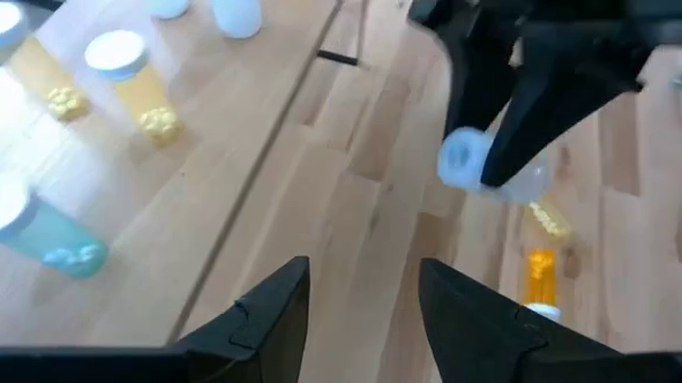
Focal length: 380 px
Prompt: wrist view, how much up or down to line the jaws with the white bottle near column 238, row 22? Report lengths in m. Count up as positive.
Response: +0.091

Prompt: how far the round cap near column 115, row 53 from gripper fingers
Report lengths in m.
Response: 0.164

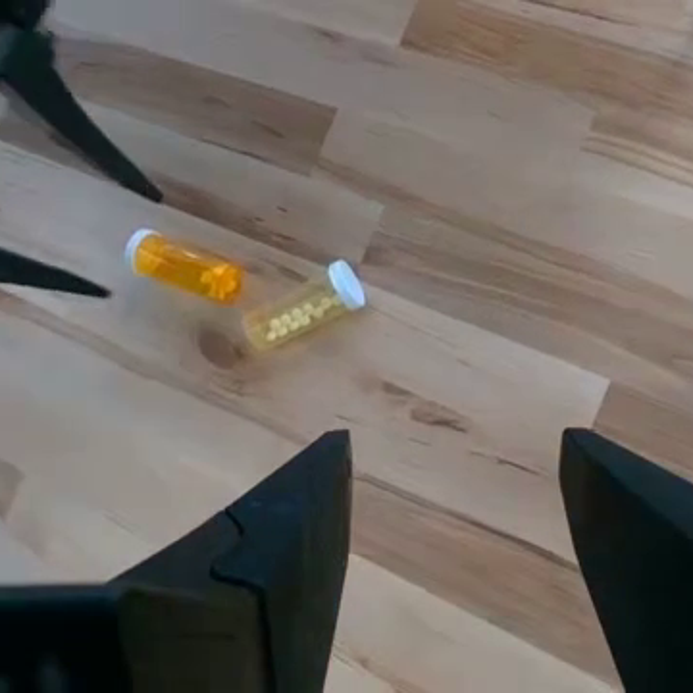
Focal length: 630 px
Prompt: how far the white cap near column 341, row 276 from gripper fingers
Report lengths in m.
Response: 0.221

